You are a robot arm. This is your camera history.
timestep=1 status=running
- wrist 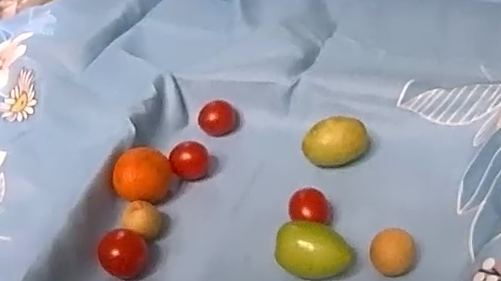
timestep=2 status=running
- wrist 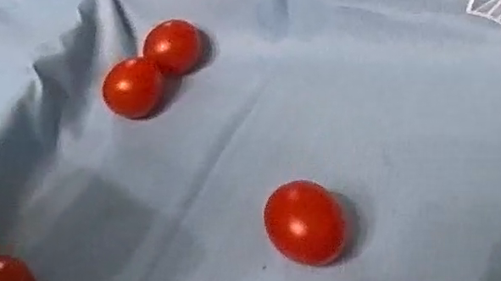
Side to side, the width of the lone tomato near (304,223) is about 2.8 centimeters.
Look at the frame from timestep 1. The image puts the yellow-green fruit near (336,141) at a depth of 35.5 centimeters.
